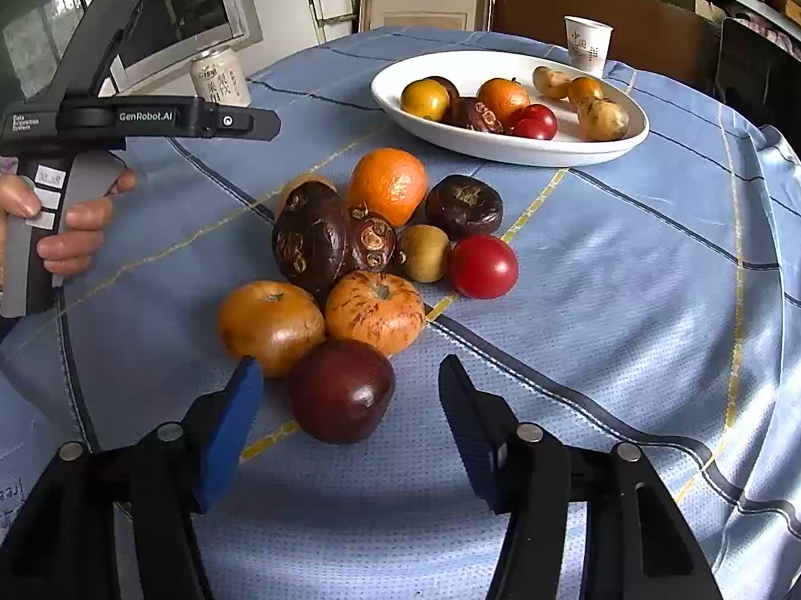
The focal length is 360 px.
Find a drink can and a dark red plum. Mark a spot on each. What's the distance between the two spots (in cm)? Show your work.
Drink can: at (219, 80), depth ≈ 37.3 cm
Dark red plum: at (342, 390), depth ≈ 11.5 cm
Difference across the image ≈ 31.3 cm
Depth difference = 37.3 - 11.5 = 25.8 cm
Distance = √(difference across the image² + depth difference²) = √(31.3² + 25.8²) = 40.6 cm
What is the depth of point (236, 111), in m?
0.18
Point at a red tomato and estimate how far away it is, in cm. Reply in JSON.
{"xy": [485, 267], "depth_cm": 15.3}
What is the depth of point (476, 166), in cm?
24.3
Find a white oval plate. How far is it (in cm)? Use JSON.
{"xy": [467, 144], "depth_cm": 21.8}
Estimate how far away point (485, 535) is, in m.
0.09
